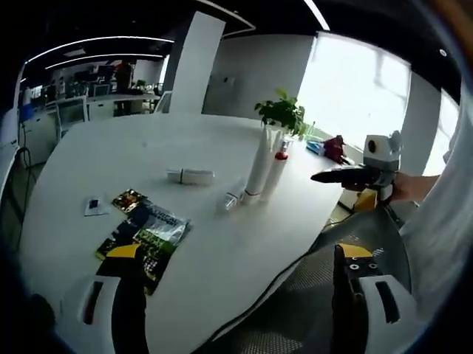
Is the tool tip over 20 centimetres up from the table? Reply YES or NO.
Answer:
NO
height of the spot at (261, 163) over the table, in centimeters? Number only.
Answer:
11.2
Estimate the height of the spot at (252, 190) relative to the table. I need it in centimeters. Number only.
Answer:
4.4
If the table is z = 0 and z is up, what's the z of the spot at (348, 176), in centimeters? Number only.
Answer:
15.9
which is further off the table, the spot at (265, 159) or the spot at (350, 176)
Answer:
spot at (350, 176)
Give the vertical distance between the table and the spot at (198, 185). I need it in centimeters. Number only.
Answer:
0.0
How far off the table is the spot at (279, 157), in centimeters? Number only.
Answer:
12.4
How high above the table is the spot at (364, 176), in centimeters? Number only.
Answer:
17.8
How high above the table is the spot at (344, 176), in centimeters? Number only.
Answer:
15.5
